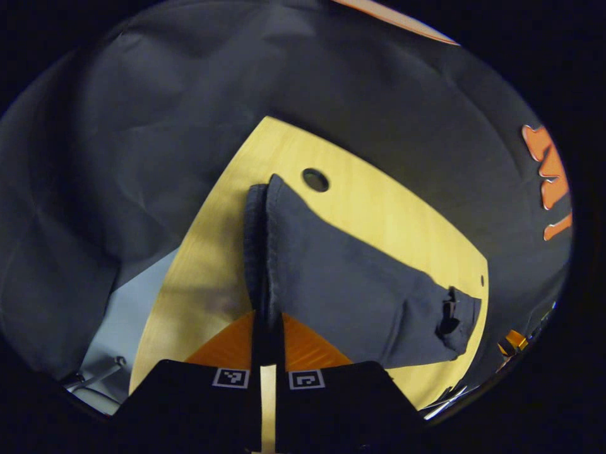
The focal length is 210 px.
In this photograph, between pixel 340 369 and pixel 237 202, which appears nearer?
pixel 340 369

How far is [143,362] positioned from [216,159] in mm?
542

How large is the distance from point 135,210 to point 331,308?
656 millimetres

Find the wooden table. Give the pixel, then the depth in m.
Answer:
(370,202), 0.382 m

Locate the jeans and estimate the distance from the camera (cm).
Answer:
(345, 284), 25.9 cm

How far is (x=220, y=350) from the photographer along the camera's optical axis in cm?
8.0

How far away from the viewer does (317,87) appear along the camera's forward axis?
0.30 meters

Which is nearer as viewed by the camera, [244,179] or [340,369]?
[340,369]

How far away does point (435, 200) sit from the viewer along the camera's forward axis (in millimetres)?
502

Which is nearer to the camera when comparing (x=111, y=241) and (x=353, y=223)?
(x=353, y=223)

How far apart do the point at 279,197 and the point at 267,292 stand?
14.8cm

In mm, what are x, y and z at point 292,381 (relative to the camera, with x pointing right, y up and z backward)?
(0, -71, -59)

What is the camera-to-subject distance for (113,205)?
0.41 metres

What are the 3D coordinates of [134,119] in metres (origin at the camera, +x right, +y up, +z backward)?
(-0.355, 0.281, -0.264)

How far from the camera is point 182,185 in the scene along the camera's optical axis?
52.0 cm

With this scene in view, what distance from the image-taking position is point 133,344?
54.7cm

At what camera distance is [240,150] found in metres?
0.30

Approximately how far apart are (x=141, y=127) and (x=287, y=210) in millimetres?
416

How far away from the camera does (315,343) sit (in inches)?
3.81
